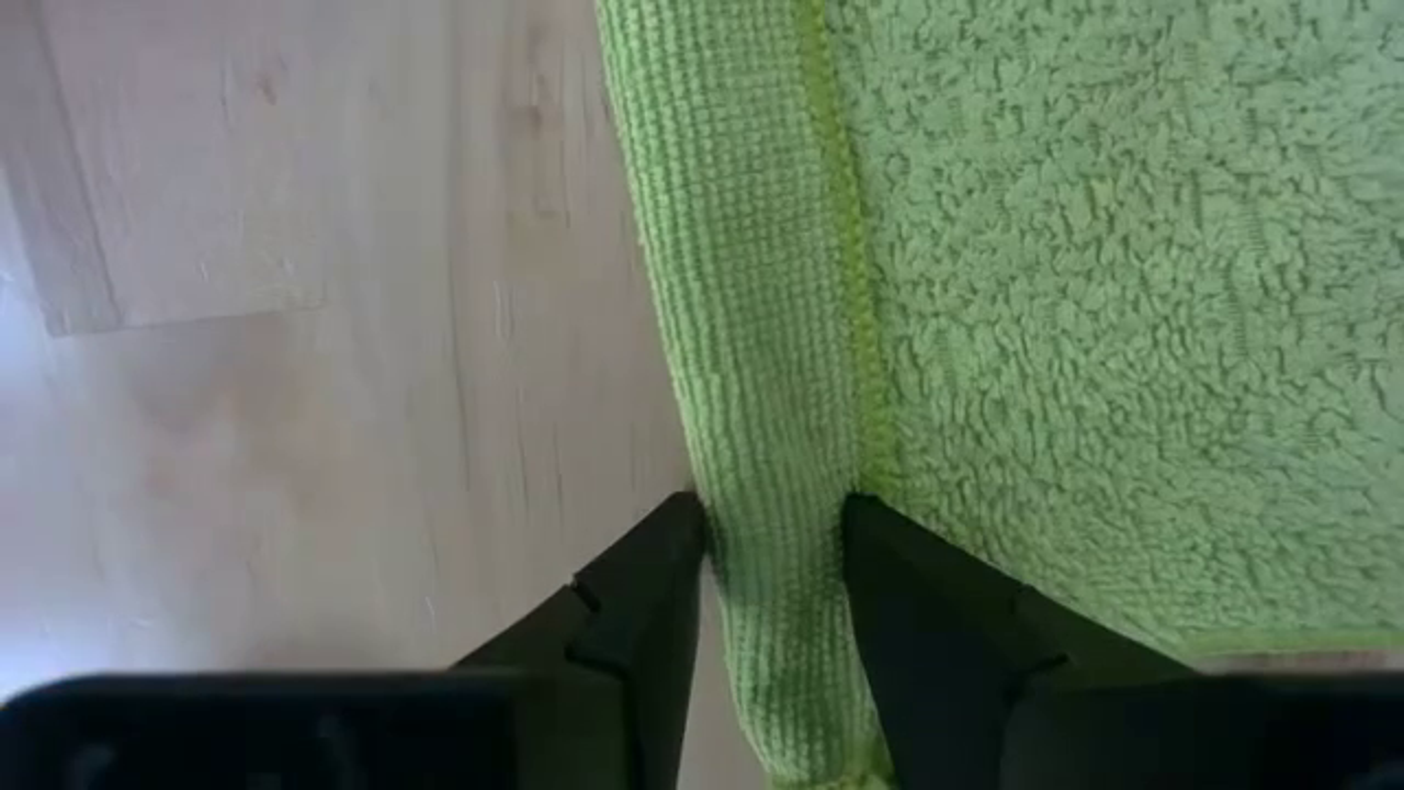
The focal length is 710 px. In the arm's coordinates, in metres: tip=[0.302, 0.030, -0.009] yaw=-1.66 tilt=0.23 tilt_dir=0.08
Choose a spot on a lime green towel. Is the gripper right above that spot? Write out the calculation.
Lime green towel: at (1021, 216)
Spot straight below the gripper: (773, 526)
Offset right in the picture ≈ 0.032 m
Offset up in the picture ≈ 0.045 m
Picture right, in the arm's axes = (cos(yaw), sin(yaw)) = (cos(-1.66), sin(-1.66)) = (-0.089, -0.996)
Picture up, in the arm's axes = (-sin(yaw), cos(yaw)) = (0.996, -0.089)
Move = offset right × picture right + offset up × picture up = 0.032 × (-0.089, -0.996) + 0.045 × (0.996, -0.089) = (0.042, -0.036) m
Goal = tip + move = (0.302, 0.030) + (0.042, -0.036) = (0.344, -0.006) m
Distance to move = √(0.042² + (-0.036)²) = 0.055 m
Lined up (within 0.02 m)? 0.055 ≥ 0.02, so no
